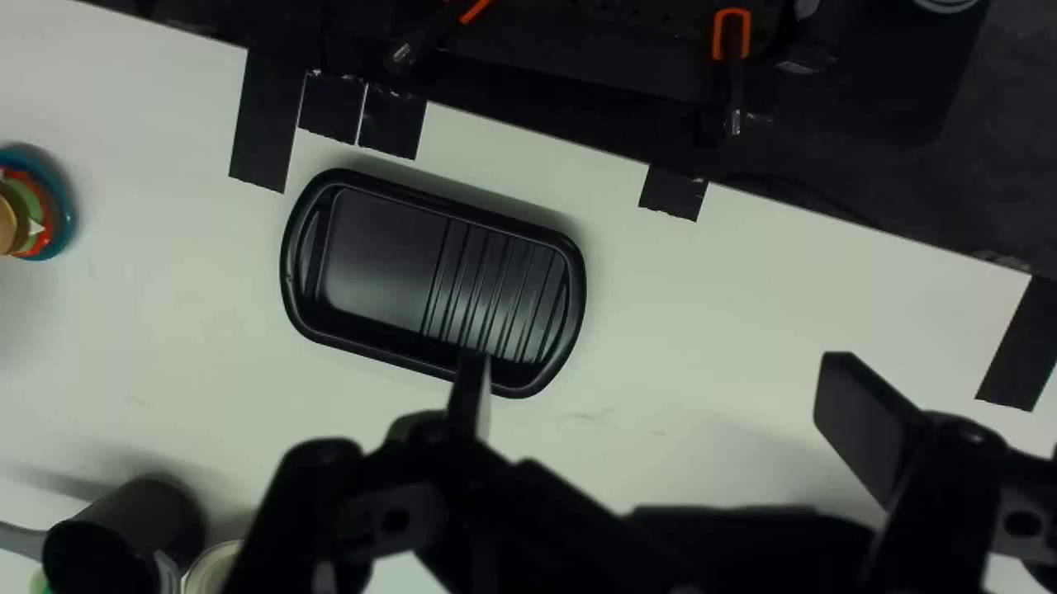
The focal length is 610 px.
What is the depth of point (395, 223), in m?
0.52
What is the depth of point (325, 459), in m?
0.10
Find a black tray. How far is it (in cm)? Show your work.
Pixel: (424, 277)
Opposite edges: (283, 241), (579, 327)
Size in pixels = √((579 - 283)² + (327 - 241)²) = 308 px
Physical size ≈ 26.1 cm
Distance from the camera = focal length × physical size / size in pixels = 610 × 26.1 / 308 = 51.7 cm
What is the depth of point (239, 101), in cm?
51.0
